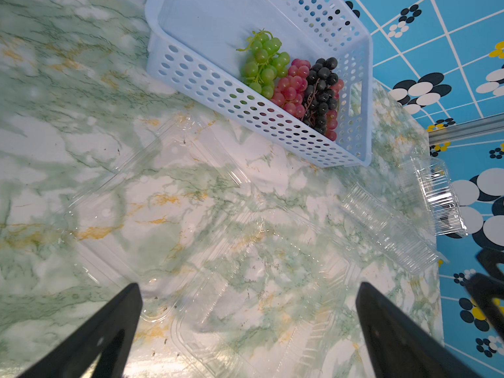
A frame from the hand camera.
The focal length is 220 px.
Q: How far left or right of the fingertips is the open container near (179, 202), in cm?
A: left by 7.5 cm
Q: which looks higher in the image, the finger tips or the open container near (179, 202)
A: the open container near (179, 202)
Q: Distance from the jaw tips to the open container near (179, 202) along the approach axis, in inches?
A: 5.9 in
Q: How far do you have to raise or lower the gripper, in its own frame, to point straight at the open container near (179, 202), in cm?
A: down by 5.9 cm
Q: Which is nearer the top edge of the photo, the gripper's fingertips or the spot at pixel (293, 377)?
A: the gripper's fingertips
